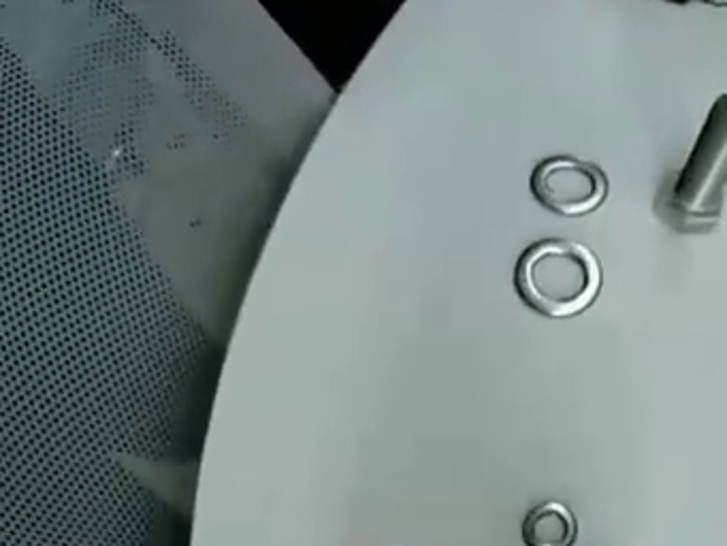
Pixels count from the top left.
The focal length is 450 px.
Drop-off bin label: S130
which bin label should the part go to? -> It should go to the bin labeled S130.
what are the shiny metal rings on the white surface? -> Washers
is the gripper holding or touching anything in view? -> Nothing that can be seen
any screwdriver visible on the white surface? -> No
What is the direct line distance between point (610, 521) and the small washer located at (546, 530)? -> 23 mm
